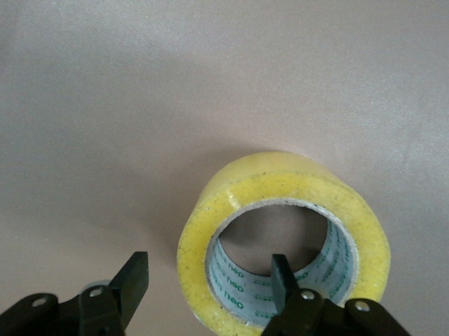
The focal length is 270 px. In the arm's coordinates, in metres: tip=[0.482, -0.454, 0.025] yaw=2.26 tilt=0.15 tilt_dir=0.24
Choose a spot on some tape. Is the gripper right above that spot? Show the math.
Tape: at (228, 297)
Going straight down, the gripper lands at: (209, 273)
Offset right in the image ≈ 0.011 m
Offset up in the image ≈ -0.013 m
Image right, in the arm's axes = (cos(yaw), sin(yaw)) = (cos(2.26), sin(2.26)) = (-0.636, 0.772)
Image up, in the arm's axes = (-sin(yaw), cos(yaw)) = (-0.772, -0.636)
Move = offset right × image right + offset up × image up = 0.011 × (-0.636, 0.772) + (-0.013) × (-0.772, -0.636) = (0.003, 0.017) m
Target = tip + move = (0.482, -0.454) + (0.003, 0.017) = (0.485, -0.437) m
Length of the move = √(0.003² + 0.017²) = 0.017 m
Lined up (within 0.02 m)? 0.017 < 0.02, so yes
